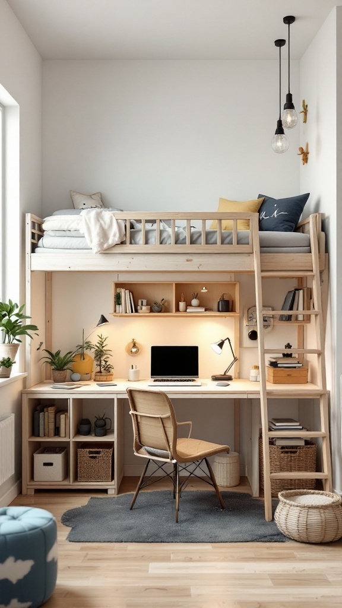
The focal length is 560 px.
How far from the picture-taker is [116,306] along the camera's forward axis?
462 cm

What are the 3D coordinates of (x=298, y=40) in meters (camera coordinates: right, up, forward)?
(1.01, 2.09, 4.45)

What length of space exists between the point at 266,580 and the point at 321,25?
150 inches

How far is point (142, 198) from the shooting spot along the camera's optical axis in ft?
15.9

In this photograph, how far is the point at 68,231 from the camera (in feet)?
13.6

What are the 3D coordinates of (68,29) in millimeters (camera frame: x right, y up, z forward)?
(-785, 2099, 4309)

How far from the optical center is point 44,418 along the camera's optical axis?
4.21m

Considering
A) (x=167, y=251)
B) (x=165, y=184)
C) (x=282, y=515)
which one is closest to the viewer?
(x=282, y=515)

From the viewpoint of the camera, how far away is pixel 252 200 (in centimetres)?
456

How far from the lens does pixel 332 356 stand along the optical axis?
3969 mm

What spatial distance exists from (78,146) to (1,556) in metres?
3.42

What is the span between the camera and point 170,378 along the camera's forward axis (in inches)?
181

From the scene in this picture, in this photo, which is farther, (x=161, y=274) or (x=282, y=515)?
(x=161, y=274)

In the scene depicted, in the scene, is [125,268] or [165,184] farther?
[165,184]

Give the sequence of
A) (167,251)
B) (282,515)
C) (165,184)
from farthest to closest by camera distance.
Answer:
1. (165,184)
2. (167,251)
3. (282,515)

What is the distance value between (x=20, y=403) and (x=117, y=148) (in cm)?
228

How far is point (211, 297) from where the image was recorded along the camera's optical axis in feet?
15.6

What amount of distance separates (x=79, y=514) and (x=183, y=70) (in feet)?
12.0

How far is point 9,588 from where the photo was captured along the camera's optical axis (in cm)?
246

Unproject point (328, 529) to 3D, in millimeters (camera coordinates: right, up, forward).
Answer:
(914, -1309, 3260)

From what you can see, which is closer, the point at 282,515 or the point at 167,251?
the point at 282,515

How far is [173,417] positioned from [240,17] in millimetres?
2917

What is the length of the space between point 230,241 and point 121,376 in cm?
151
